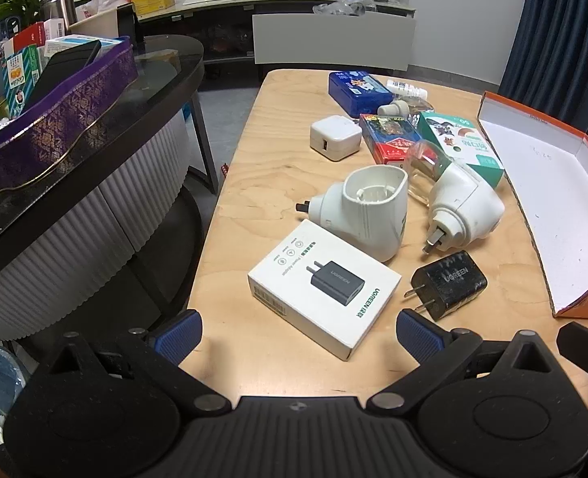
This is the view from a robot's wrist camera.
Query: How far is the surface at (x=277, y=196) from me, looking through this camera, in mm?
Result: 260 mm
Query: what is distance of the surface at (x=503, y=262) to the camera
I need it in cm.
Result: 21.5 cm
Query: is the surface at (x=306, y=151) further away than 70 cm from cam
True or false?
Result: False
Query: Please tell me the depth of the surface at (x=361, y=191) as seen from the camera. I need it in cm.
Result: 19.9 cm
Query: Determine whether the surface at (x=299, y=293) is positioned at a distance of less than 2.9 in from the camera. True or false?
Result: False
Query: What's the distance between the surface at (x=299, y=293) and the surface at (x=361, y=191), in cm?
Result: 8.0 cm
